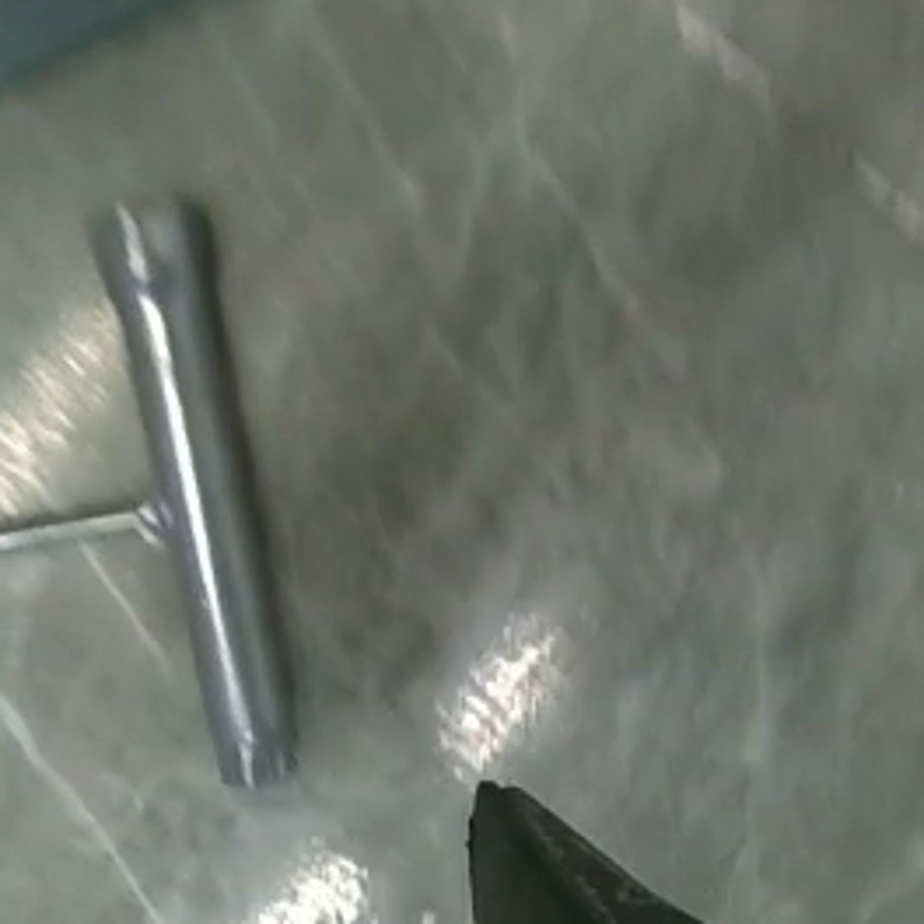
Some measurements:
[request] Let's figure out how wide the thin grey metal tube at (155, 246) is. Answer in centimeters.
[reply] 1.7 cm
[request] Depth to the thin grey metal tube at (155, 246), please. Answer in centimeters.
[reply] 23.5 cm
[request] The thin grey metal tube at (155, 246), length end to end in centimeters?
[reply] 10.3 cm
